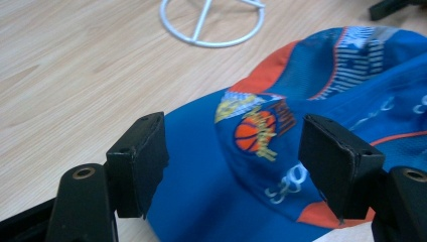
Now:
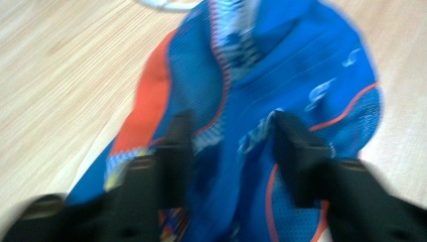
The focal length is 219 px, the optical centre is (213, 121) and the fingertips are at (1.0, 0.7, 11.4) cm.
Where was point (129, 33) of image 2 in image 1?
[164, 61]
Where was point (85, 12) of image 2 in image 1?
[127, 41]
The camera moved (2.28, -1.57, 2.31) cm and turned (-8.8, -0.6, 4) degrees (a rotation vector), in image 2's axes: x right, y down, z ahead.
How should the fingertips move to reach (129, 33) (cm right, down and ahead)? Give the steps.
Match in image 1: (164, 61)
Lens distortion: small
Without the rotation = (164, 61) rotated by (8.8, 0.6, -4) degrees = (158, 27)
Parallax in x = 158 - 129 = 29 px
Pixels from centre = 158 - 213 = -55 px
Depth = (focal length * move right - pixels from centre * move ahead) / parallax = (219 * 2.28 - (-55) * 2.31) / 29 = (499.32 - (-127.05)) / 29 = 626.37 / 29 = 21.6 cm
Right of the camera = (x - centre x) * depth / focal length = (129 - 213) * 21.6 / 219 = -8.3 cm
Down from the camera = (y - centre y) * depth / focal length = (33 - 121) * 21.6 / 219 = -8.7 cm
Offset = (right, down, depth) - fingertips = (-8.3, -8.7, 21.6) - (1.0, 0.7, 11.4) = (-9.3, -9.4, 10.2) cm
Is that point where the fingertips would close? no
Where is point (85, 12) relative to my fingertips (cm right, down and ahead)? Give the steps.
Match in image 1: (127, 41)
Lens distortion: small
Without the rotation = (127, 41) rotated by (8.8, 0.6, -4) degrees = (117, 8)
Parallax in x = 117 - 85 = 32 px
Pixels from centre = 117 - 213 = -96 px
Depth = (focal length * move right - pixels from centre * move ahead) / parallax = (219 * 2.28 - (-96) * 2.31) / 32 = (499.32 - (-221.76)) / 32 = 721.08 / 32 = 22.5 cm
Right of the camera ~ -13.3 cm
Down from the camera ~ -11.3 cm
Offset = (right, down, depth) - fingertips = (-13.3, -11.3, 22.5) - (1.0, 0.7, 11.4) = (-14.3, -12.0, 11.1) cm
Is that point where the fingertips would close? no
